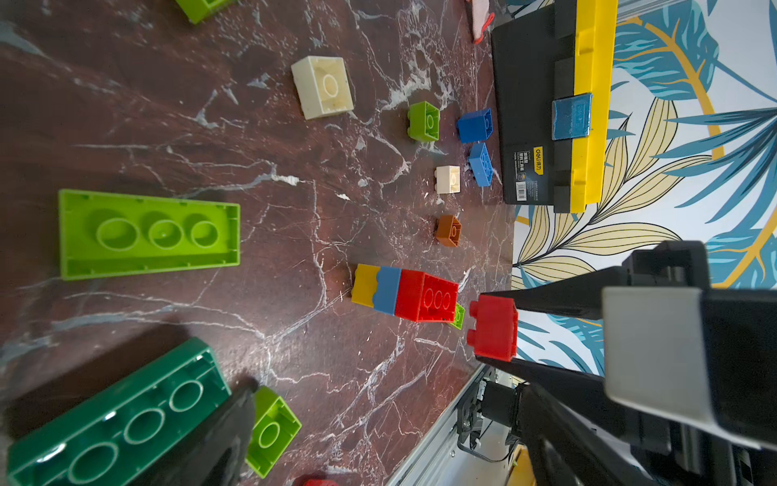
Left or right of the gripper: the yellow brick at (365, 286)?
Left.

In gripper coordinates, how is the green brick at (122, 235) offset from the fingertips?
Left: 11.3 centimeters, up: 3.8 centimeters, forward: 4.3 centimeters.

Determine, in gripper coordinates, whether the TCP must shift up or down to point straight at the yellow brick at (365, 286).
Down.

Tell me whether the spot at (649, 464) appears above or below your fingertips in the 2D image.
Below.

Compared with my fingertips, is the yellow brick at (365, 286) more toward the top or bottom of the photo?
Top.

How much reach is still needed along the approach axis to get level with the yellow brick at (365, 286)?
~12.6 centimeters.

